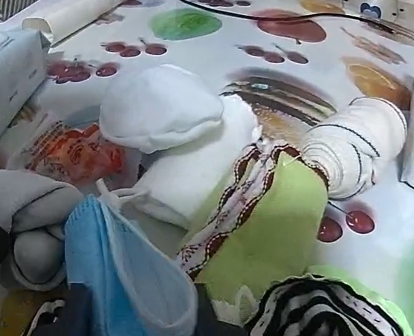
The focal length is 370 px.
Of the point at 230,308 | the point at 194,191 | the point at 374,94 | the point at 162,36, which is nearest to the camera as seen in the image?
the point at 230,308

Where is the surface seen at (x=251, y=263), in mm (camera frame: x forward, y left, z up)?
(151, -19, -39)

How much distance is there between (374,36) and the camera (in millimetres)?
417

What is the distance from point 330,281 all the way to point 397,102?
235 mm

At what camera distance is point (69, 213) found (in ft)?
0.51

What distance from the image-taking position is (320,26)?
1.378ft

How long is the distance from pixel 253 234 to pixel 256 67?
0.696 ft

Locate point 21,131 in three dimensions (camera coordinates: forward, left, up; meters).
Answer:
(0.259, 0.140, 0.030)

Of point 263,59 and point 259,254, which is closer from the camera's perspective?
point 259,254

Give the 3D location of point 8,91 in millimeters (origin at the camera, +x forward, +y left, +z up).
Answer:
(246, 145, 61)

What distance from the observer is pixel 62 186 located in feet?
0.53

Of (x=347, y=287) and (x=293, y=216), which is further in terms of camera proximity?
(x=293, y=216)

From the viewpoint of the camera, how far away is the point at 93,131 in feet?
0.68

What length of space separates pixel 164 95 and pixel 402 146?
162 millimetres

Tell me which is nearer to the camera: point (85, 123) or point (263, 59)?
point (85, 123)

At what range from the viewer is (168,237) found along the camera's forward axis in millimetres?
193

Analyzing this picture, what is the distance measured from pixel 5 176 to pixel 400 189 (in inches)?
9.40

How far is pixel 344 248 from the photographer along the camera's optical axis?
194 millimetres

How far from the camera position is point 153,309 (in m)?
0.10

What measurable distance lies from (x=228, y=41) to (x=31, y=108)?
0.20 m

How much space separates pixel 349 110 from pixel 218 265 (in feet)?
0.43

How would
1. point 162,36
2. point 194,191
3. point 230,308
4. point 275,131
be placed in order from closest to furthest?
point 230,308 < point 194,191 < point 275,131 < point 162,36

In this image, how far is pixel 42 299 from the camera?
0.16m
